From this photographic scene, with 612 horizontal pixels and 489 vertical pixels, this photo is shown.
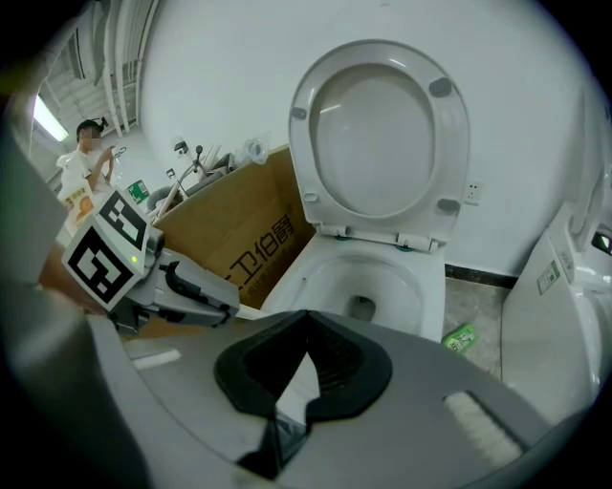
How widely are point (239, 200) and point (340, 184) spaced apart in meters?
0.25

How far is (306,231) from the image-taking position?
573 mm

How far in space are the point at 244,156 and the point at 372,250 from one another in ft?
1.36

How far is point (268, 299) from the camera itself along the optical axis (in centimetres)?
31.5

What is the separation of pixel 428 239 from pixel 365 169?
195 mm

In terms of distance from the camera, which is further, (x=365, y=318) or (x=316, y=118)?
(x=365, y=318)

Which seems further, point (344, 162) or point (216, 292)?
point (344, 162)

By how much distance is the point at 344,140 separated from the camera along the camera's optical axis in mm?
250

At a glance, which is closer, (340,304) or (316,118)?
(316,118)

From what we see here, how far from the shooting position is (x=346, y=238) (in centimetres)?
38.5

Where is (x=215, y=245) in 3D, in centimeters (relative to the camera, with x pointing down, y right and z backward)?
(1.1, -22.0, -29.9)

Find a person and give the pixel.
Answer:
[90, 154]

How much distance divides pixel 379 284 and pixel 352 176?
295 millimetres

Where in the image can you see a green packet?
[462,337]

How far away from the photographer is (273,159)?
0.38 m

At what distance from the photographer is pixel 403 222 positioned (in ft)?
0.88

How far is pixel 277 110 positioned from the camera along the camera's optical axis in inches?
18.03

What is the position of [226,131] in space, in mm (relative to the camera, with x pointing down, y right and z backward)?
(-643, -490, -644)

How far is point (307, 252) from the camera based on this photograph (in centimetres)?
40.4
